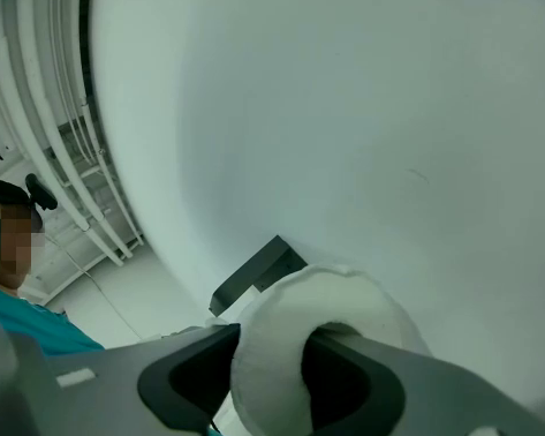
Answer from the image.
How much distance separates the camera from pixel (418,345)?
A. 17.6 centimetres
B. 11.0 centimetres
B.

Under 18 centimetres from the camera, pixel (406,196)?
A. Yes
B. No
A.

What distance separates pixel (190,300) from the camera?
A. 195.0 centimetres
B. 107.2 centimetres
A.

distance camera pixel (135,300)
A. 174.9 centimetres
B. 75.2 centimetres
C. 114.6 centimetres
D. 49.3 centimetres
A.

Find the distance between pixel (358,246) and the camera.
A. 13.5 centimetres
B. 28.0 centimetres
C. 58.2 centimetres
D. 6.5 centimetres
A.

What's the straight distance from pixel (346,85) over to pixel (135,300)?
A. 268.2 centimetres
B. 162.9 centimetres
A.

